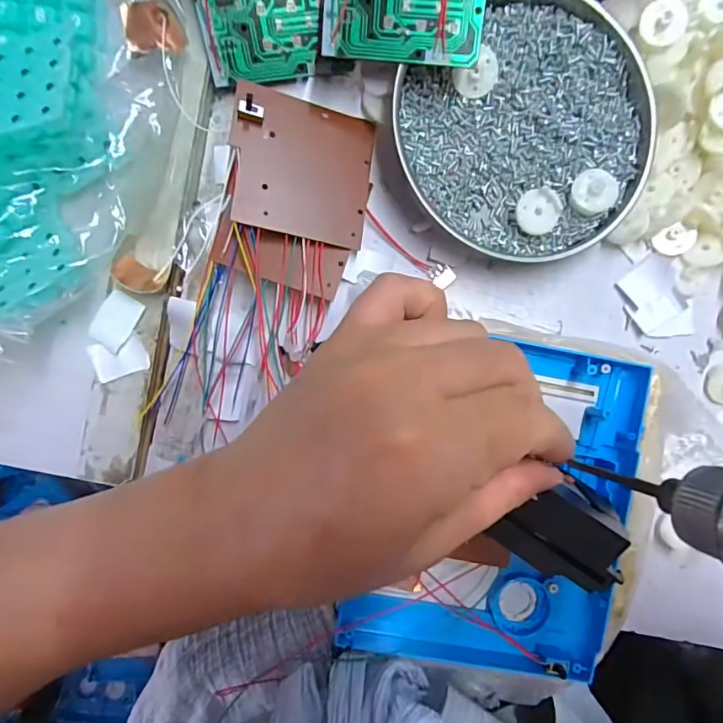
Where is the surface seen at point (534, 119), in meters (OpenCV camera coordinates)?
(0.094, -0.131, 0.262)

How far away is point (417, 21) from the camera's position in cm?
22.8

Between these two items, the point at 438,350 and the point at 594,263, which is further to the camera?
the point at 594,263

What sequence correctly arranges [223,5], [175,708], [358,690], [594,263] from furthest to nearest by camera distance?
[175,708] > [594,263] > [223,5] > [358,690]

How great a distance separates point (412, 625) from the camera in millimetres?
232

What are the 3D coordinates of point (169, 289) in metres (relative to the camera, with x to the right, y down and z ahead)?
(-0.102, -0.038, 0.262)

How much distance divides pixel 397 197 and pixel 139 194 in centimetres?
13.6

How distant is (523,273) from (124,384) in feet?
0.74

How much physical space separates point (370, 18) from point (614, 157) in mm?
142

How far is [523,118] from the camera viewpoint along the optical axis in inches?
10.31

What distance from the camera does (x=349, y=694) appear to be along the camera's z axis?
21.2 cm

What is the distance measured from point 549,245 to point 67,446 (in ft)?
0.92

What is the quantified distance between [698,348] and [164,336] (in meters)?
0.30

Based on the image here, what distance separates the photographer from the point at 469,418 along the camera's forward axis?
0.13m

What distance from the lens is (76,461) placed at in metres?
0.26

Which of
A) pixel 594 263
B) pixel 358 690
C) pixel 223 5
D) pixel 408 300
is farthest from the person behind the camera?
pixel 594 263

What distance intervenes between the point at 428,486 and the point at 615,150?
23.0cm

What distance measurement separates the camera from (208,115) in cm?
26.6

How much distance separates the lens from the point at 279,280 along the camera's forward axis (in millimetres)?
253

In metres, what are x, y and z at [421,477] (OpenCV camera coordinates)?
(0.015, 0.029, 0.118)

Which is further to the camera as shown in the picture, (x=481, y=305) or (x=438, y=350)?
(x=481, y=305)

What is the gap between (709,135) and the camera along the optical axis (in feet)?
0.82

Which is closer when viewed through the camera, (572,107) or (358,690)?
(358,690)
